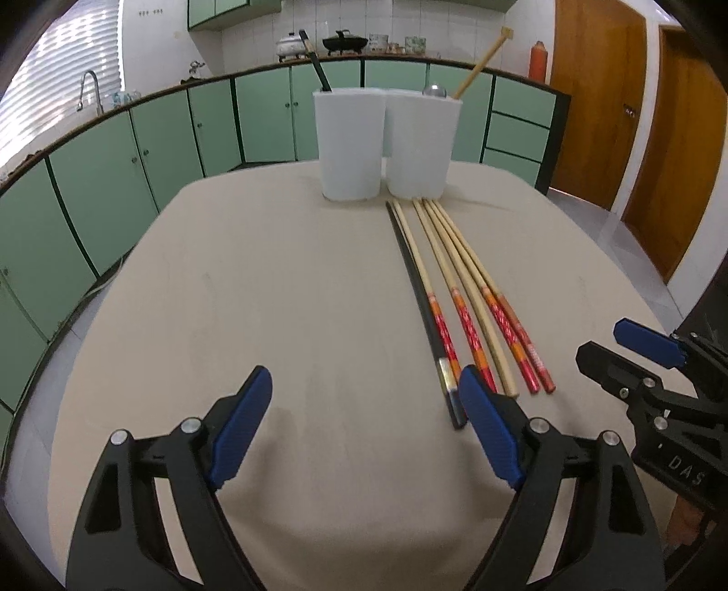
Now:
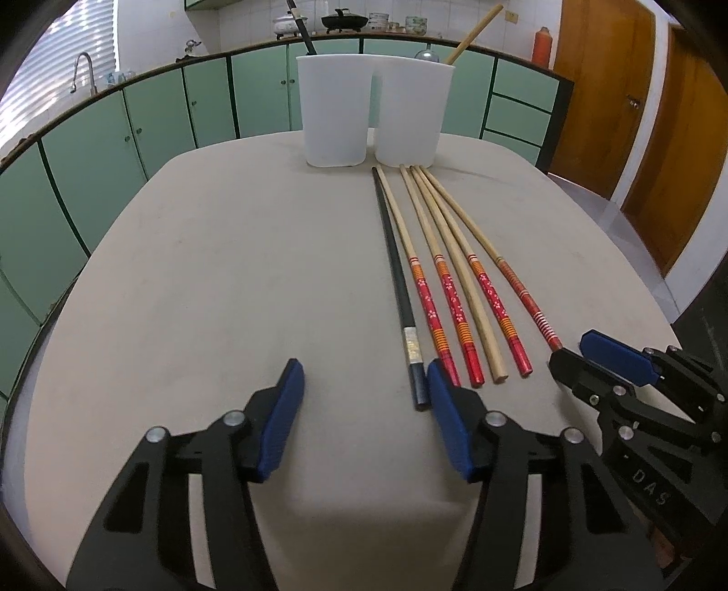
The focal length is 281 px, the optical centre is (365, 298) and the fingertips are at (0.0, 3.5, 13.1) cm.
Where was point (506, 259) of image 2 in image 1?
[505, 294]
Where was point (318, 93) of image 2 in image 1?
[335, 130]
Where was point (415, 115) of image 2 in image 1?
[427, 150]
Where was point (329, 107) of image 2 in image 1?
[345, 142]
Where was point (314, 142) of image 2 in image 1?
[330, 176]
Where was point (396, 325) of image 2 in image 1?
[423, 353]
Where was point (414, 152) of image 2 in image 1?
[425, 185]
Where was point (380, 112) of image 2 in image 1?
[393, 145]
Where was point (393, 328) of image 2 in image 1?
[416, 356]
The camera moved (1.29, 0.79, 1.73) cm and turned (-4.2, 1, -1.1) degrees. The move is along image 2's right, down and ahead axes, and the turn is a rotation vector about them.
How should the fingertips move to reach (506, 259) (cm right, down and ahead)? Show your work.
Same point in image 1: (505, 294)
Lens distortion: too large to triangulate
Depth by eye ≈ 18.7 cm
Right of the camera ≈ 10.4 cm
Down from the camera ≈ -2.9 cm
From the fingertips = (right, down, depth) − fingertips = (10.4, -2.9, 18.7) − (0.0, 3.5, 13.1) = (10.4, -6.4, 5.6) cm
Between the fingers? no
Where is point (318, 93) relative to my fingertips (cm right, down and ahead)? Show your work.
Same point in image 1: (335, 130)
Lens distortion: too large to triangulate
Depth by eye ≈ 20.4 cm
Right of the camera ≈ -4.3 cm
Down from the camera ≈ -18.7 cm
From the fingertips = (right, down, depth) − fingertips = (-4.3, -18.7, 20.4) − (0.0, 3.5, 13.1) = (-4.3, -22.2, 7.3) cm
Between the fingers? no
